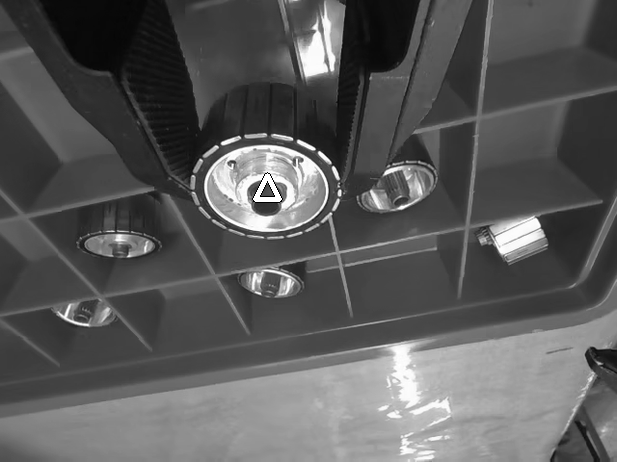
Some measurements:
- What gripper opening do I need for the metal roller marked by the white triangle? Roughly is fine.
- 1 inch.
